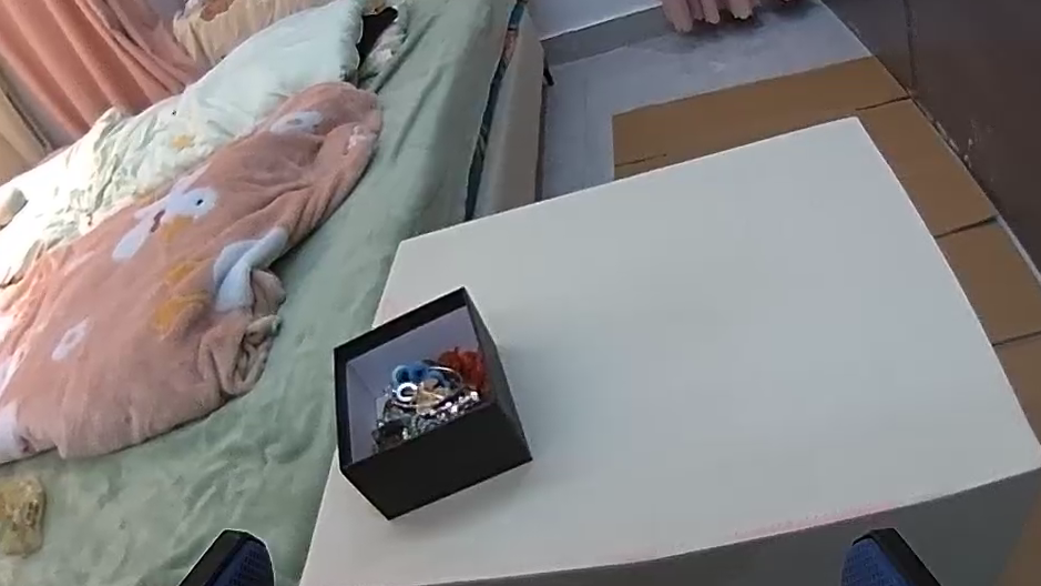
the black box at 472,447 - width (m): 0.111
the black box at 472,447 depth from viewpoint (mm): 390
